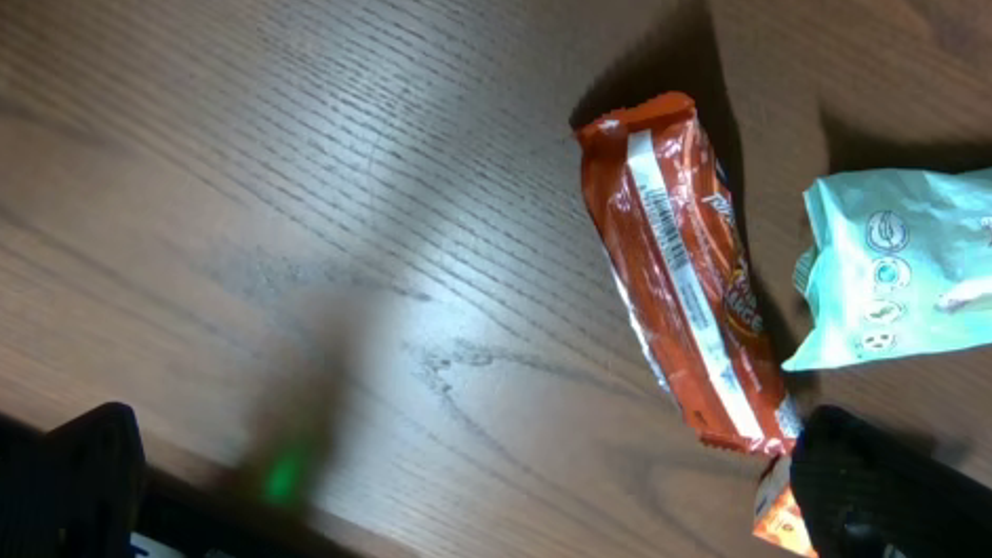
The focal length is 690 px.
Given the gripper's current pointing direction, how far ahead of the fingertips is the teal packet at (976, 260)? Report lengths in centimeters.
11.4 centimetres.
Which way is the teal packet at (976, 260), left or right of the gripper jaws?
Right.
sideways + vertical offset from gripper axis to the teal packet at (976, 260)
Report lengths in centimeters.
Right 16.3 centimetres, down 3.9 centimetres.
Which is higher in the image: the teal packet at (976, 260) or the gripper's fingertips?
The teal packet at (976, 260).
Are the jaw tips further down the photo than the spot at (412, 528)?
No.
